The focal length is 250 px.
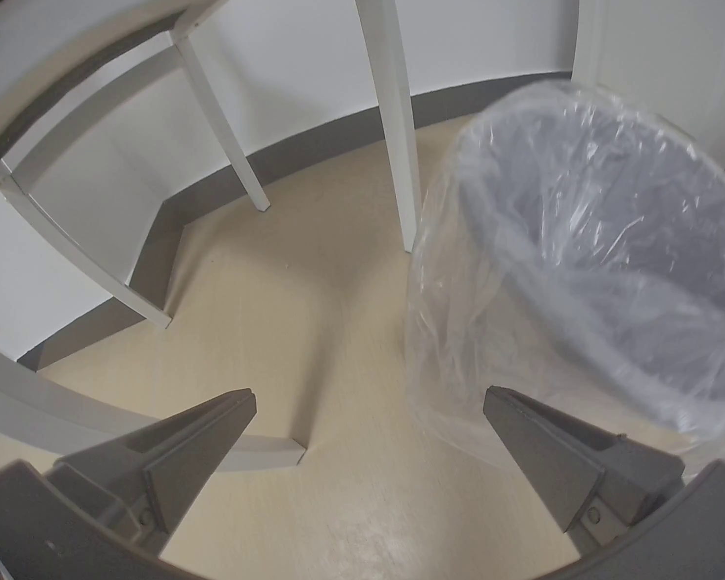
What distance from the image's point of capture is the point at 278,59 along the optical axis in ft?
1.291

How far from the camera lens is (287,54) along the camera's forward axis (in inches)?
15.41

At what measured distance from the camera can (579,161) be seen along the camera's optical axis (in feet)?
0.512

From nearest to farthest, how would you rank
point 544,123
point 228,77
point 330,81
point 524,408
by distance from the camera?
point 524,408, point 544,123, point 228,77, point 330,81

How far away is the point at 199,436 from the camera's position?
6.3 cm

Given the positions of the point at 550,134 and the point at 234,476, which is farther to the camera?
the point at 234,476

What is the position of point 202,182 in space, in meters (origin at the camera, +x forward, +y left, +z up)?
(0.548, 0.406, 0.264)

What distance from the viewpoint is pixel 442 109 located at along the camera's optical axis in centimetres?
58.2

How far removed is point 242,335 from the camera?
0.388 meters

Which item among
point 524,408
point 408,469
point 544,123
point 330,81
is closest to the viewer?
point 524,408

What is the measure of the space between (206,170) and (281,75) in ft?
0.947

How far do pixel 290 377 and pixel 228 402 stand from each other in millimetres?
269

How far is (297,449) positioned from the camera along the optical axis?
0.840ft

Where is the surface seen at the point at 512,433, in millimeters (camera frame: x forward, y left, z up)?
(73, -50, -50)

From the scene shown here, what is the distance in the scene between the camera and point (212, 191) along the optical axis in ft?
1.887

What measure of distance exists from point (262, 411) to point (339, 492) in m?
0.145

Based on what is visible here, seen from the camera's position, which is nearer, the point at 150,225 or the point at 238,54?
the point at 238,54

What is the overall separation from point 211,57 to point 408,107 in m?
0.473

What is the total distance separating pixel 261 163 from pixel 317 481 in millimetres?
650

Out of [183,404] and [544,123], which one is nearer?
[544,123]

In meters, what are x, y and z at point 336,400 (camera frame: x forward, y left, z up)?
(0.308, 0.033, -0.139)

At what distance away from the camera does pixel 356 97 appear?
0.509 m

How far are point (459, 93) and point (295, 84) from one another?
1.440 feet
